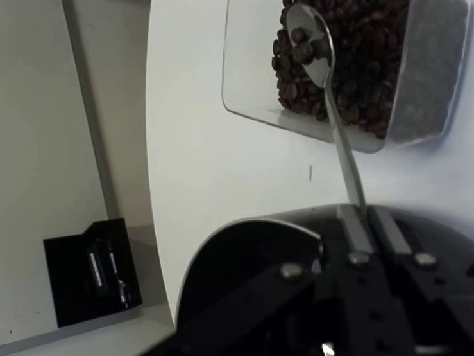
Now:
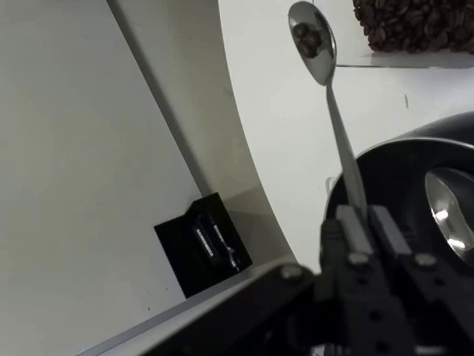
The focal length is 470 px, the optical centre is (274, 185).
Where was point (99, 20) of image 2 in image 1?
[46, 8]
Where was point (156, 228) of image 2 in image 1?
[46, 242]
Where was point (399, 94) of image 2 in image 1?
[304, 164]
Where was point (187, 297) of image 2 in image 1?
[60, 327]
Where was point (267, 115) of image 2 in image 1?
[173, 150]
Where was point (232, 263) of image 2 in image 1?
[121, 297]
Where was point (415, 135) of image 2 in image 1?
[288, 220]
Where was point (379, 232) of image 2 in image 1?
on the gripper
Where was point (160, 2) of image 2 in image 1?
[118, 9]
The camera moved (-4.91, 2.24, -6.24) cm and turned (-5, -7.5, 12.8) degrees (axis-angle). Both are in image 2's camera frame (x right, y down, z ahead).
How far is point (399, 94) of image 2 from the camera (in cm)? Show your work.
Match in image 1: (304, 164)
Lens distortion: small
Without the rotation = (304, 164) rotated by (5, 7.5, -12.8) degrees = (356, 109)
Parallax in x = 356 − 399 = -43 px
Pixels from centre = 356 − 274 = 82 px
Depth = (focal length × move right − pixels from centre × move ahead) / parallax = (470 × (-4.91) − 82 × (-6.24)) / (-43) = (-2307.7 − (-511.68)) / (-43) = -1796.02 / (-43) = 41.8 cm
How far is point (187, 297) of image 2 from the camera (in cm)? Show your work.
Match in image 1: (60, 327)
Lens distortion: small
Without the rotation = (60, 327) rotated by (5, 7.5, -12.8) degrees = (163, 312)
Parallax in x = 163 − 187 = -24 px
Pixels from centre = 163 − 274 = -111 px
Depth = (focal length × move right − pixels from centre × move ahead) / parallax = (470 × (-4.91) − (-111) × (-6.24)) / (-24) = (-2307.7 − 692.64) / (-24) = -3000.34 / (-24) = 125.0 cm
